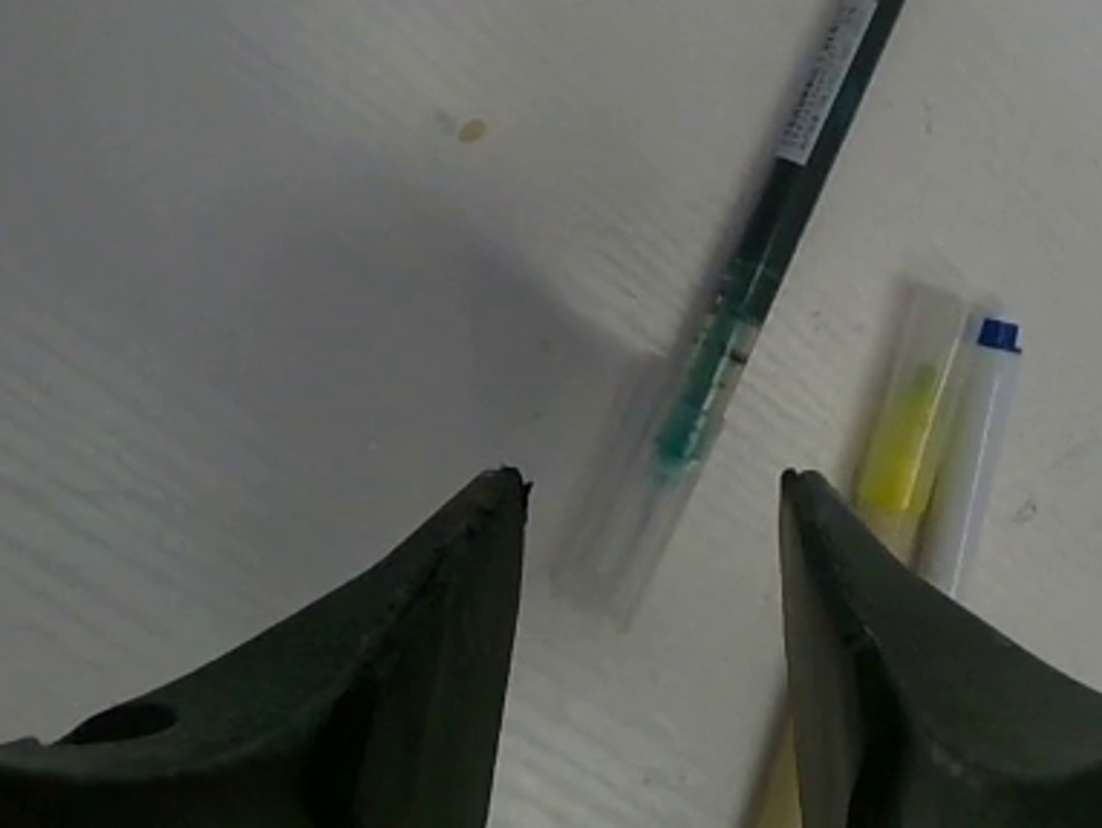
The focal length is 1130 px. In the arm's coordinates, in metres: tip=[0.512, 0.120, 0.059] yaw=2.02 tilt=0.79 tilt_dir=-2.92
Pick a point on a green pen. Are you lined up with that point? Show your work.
Green pen: pixel (607, 566)
Where the gripper would land, going straight down: (608, 426)
Offset right in the image ≈ -0.001 m
Offset up in the image ≈ -0.024 m
Image right, in the arm's axes = (cos(yaw), sin(yaw)) = (cos(2.02), sin(2.02)) = (-0.434, 0.901)
Image up, in the arm's axes = (-sin(yaw), cos(yaw)) = (-0.901, -0.434)
Move = offset right × image right + offset up × image up = -0.001 × (-0.434, 0.901) + (-0.024) × (-0.901, -0.434) = (0.022, 0.010) m
Target = tip + move = (0.512, 0.120) + (0.022, 0.010) = (0.534, 0.130) m
Length of the move = √(0.022² + 0.010²) = 0.024 m
Lined up (within 0.02 m)? 0.024 ≥ 0.02, so no
